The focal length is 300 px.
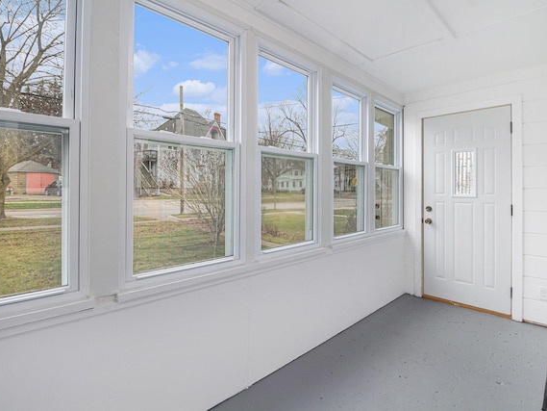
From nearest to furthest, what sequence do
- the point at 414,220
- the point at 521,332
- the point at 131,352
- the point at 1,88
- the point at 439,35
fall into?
the point at 1,88 < the point at 131,352 < the point at 439,35 < the point at 521,332 < the point at 414,220

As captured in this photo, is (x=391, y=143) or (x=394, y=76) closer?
(x=394, y=76)

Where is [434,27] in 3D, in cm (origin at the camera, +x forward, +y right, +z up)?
(212, 116, 129)

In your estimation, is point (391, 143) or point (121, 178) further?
point (391, 143)

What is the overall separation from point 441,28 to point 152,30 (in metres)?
1.97

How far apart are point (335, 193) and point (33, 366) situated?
2274 millimetres

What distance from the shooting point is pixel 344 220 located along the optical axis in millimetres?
2843

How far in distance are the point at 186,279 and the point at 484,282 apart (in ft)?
10.3

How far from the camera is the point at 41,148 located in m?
1.28

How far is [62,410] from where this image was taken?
4.12 feet

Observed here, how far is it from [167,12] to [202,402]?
2198 millimetres

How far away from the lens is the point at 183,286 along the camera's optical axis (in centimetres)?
161

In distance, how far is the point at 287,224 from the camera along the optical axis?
7.67ft

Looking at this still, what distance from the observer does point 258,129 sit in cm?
206

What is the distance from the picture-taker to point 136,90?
155 cm

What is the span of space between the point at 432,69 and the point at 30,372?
3.63m

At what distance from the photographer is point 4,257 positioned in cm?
122

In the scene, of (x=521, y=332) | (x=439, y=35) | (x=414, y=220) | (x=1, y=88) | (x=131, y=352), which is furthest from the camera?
(x=414, y=220)

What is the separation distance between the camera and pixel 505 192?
2.99m

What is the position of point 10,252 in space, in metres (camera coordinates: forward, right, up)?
(1.23, -1.07, -0.19)

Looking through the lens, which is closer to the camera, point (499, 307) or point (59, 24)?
point (59, 24)

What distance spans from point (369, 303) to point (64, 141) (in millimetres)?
2913

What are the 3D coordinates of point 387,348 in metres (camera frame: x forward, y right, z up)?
(2.42, 0.94, -1.17)
